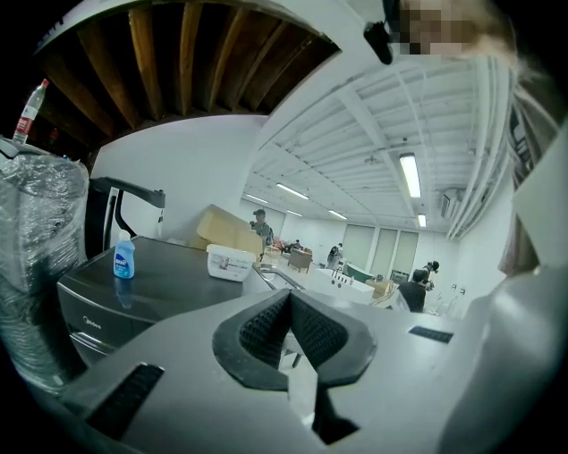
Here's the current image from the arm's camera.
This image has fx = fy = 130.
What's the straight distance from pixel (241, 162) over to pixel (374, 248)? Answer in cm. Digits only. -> 538.8
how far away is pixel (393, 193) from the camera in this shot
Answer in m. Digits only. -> 2.621
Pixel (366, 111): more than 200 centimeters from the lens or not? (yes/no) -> No.
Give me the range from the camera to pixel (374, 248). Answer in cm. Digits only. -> 468.4
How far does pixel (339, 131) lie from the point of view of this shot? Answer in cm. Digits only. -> 161.4
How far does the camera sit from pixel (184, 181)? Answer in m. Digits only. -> 1.212
